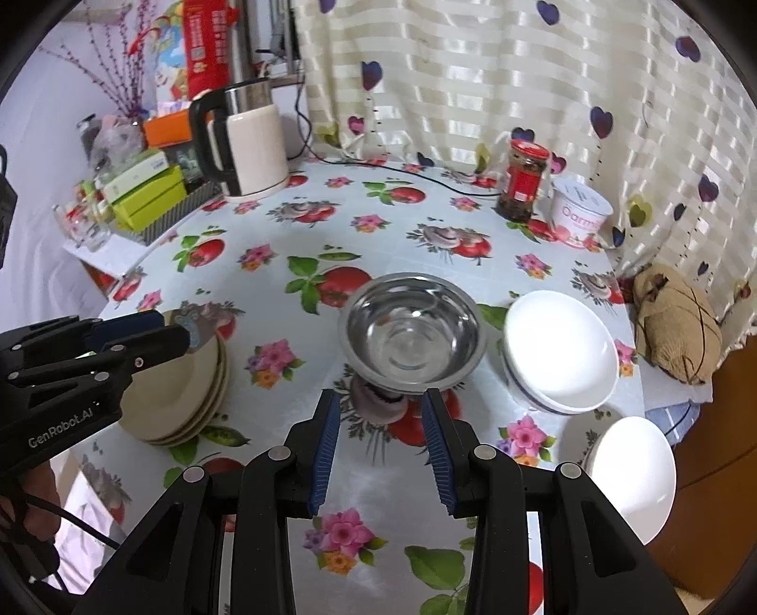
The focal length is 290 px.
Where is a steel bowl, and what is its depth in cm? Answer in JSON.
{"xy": [411, 331], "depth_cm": 28.9}
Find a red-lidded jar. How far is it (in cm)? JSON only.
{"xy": [526, 163], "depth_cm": 34.5}
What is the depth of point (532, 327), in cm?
22.3
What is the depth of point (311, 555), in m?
0.161
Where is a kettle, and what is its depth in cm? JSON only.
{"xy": [240, 152], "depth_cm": 40.8}
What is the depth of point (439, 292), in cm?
27.3
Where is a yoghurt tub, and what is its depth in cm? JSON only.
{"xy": [582, 210], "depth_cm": 33.6}
